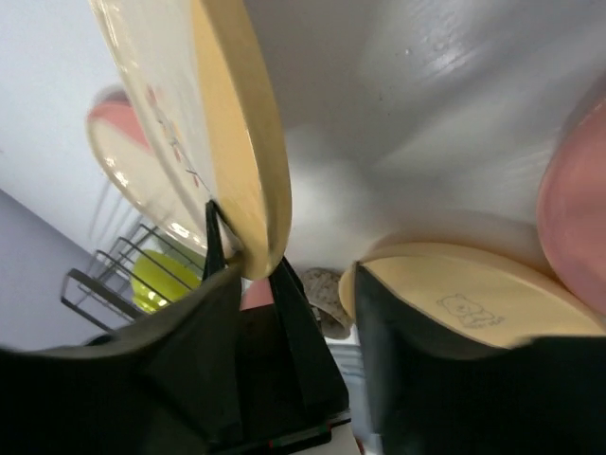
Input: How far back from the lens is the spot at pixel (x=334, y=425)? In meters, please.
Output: The camera is 0.181 m from the spot at pixel (x=334, y=425).
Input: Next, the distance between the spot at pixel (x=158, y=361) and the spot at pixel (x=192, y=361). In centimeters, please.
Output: About 2.0 cm.
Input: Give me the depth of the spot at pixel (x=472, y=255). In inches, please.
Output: It's 8.7 in away.
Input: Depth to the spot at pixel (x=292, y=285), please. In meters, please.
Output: I'd estimate 0.203 m.
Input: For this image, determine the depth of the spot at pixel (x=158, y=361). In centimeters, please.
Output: 6.6 cm.
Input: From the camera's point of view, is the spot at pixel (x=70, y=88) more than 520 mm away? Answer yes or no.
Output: no
